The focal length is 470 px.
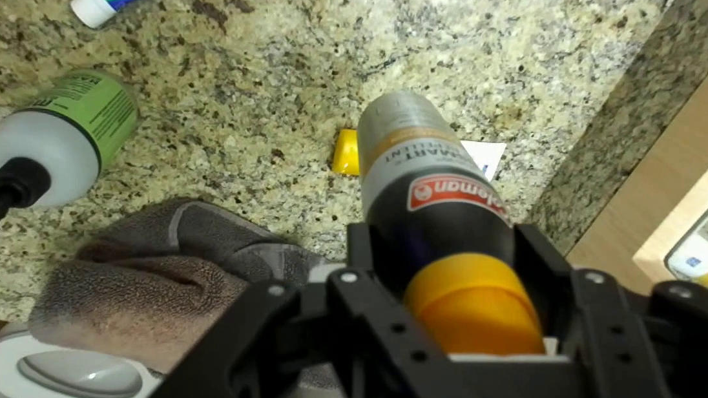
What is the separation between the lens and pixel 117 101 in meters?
0.373

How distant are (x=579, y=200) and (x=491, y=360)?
0.391m

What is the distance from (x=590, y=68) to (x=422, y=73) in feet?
0.500

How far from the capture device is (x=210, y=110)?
0.421 m

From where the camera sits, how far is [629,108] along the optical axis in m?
0.412

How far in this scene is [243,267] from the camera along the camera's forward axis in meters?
0.488

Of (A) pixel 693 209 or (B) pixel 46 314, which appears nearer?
(A) pixel 693 209

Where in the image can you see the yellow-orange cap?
[474, 304]

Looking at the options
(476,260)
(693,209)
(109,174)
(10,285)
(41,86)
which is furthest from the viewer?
(10,285)

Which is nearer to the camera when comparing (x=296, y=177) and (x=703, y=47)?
(x=703, y=47)

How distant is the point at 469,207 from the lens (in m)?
0.150

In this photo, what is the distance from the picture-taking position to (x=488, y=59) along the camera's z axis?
41.3cm

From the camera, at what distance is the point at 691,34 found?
0.370 metres

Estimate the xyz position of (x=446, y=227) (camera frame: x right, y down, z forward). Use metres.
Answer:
(0.028, 0.009, 0.143)

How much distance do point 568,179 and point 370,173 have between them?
339mm

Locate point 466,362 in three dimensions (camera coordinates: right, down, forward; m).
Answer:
(0.023, 0.033, 0.096)

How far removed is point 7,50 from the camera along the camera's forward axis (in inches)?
15.15

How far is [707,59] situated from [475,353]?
364 mm
